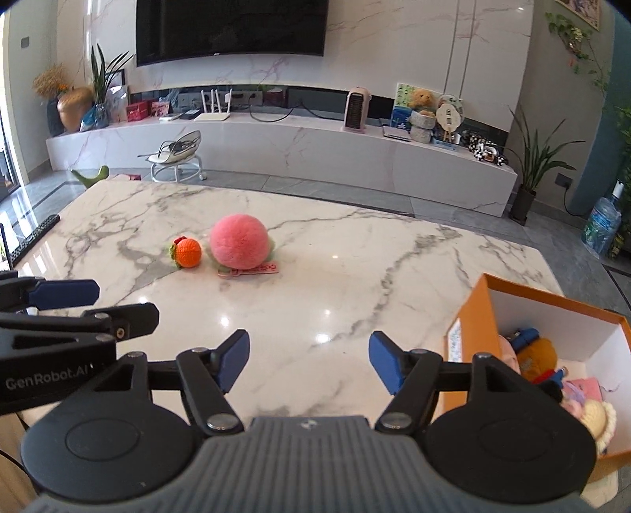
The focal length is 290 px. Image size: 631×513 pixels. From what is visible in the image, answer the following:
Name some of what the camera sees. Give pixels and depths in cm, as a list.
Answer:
- white marble table [335, 257]: 46.6 cm
- fuzzy pink peach toy [239, 246]: 37.6 cm
- orange box [552, 355]: 26.0 cm
- small stool [178, 158]: 133.5 cm
- long marble TV bench [276, 146]: 148.6 cm
- small orange knitted fruit [187, 253]: 39.9 cm

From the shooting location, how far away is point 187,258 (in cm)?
40.2

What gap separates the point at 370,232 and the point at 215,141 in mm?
1332

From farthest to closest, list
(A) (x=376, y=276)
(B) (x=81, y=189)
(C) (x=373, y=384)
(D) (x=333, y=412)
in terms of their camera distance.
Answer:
(B) (x=81, y=189) > (A) (x=376, y=276) > (C) (x=373, y=384) > (D) (x=333, y=412)

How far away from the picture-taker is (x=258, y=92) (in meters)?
1.535

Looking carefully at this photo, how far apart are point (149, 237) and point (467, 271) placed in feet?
1.847

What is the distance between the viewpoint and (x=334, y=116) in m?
1.578

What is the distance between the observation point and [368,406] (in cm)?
28.3

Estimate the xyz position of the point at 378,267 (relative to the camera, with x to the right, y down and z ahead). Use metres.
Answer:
(0.106, 0.001, 0.456)

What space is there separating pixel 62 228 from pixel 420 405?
0.714 meters

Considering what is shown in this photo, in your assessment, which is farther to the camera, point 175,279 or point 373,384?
point 175,279

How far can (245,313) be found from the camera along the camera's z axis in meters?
0.366

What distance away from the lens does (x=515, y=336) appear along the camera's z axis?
0.979 feet

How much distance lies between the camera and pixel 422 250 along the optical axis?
1.642 ft

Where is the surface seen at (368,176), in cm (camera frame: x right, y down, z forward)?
(31.0, -48.6, 152.5)

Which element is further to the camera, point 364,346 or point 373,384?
point 364,346

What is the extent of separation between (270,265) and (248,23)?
1.521 meters

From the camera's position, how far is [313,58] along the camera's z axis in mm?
1358
